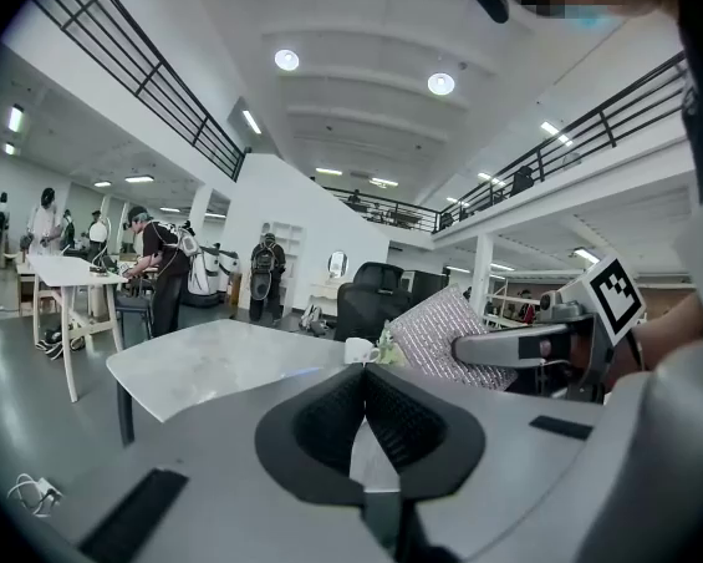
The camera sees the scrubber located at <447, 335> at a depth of 16.6 cm.
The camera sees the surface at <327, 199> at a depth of 396.2 cm.
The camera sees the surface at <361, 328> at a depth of 119.9 cm.
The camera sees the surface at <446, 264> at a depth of 518.2 cm.
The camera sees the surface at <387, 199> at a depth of 533.7 cm.
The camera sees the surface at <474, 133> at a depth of 311.2 cm.
